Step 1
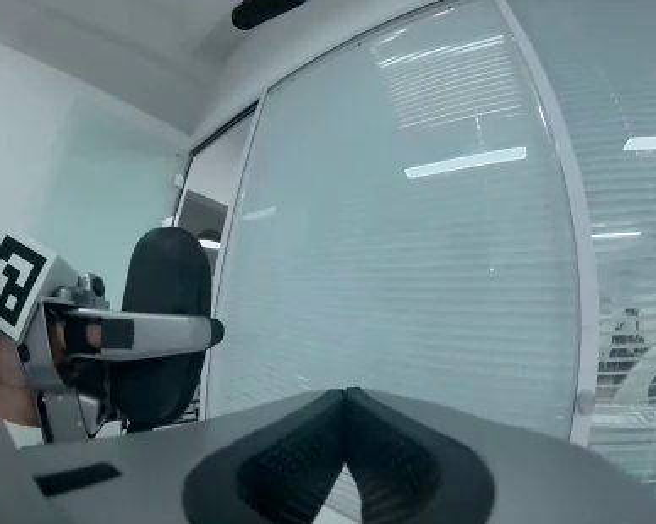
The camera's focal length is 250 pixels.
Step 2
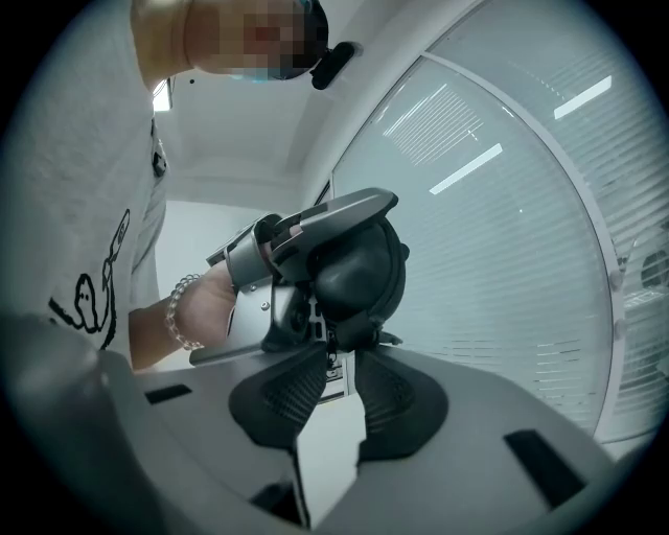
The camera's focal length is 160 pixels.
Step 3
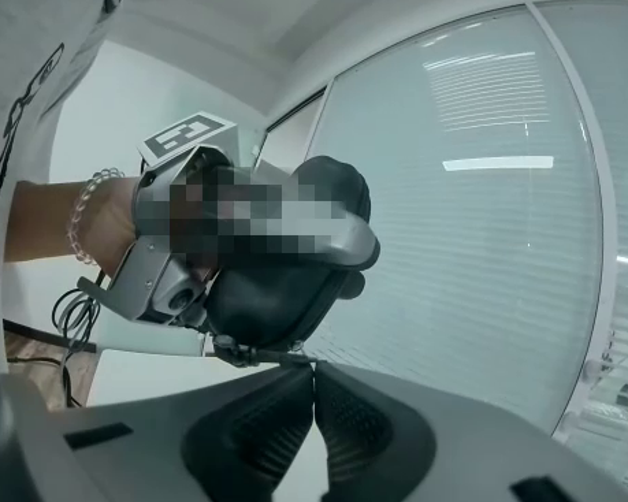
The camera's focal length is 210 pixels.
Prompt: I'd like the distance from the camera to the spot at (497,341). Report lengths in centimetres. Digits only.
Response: 32

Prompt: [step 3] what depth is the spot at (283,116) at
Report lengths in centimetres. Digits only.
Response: 160

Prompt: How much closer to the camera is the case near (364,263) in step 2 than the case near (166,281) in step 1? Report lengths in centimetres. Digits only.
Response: 7

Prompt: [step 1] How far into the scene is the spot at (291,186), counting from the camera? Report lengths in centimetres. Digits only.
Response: 87

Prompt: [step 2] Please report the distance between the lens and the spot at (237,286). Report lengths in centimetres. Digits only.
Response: 12

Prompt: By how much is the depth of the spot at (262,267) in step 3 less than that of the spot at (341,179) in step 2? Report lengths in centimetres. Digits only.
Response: 99

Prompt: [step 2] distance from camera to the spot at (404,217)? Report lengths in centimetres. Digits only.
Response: 61

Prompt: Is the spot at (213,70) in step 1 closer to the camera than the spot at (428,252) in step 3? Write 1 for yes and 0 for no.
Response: 0

